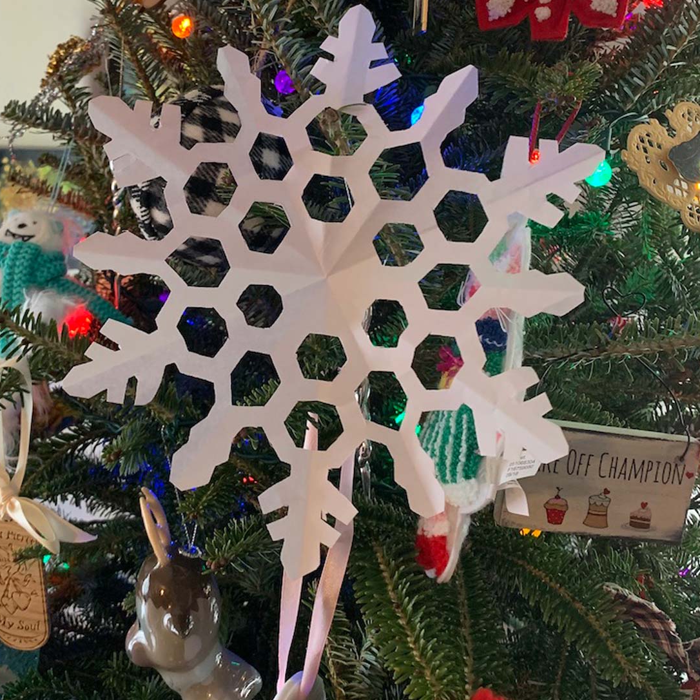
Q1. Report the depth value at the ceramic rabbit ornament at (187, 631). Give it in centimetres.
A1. 49.6

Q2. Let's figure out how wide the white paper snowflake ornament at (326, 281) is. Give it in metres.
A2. 0.189

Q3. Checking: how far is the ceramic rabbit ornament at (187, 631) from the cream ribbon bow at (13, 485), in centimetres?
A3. 10.7

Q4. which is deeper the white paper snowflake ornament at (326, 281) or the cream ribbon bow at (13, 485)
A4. cream ribbon bow

